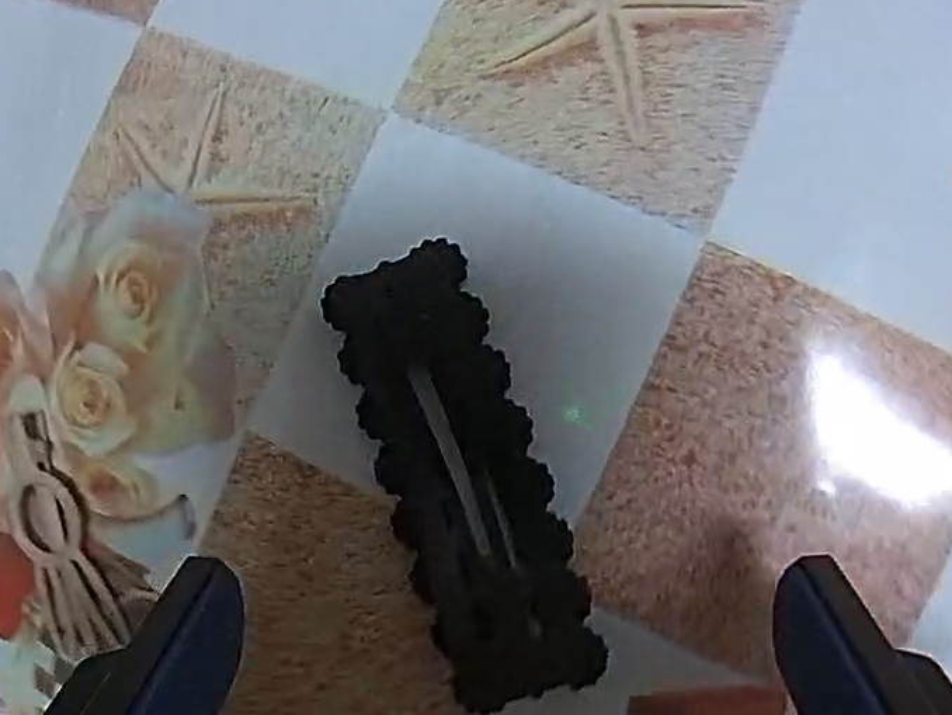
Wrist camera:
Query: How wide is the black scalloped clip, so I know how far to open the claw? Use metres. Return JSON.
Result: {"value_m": 0.025}
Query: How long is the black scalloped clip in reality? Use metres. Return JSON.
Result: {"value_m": 0.080}
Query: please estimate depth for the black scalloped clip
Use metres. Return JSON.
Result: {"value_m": 0.151}
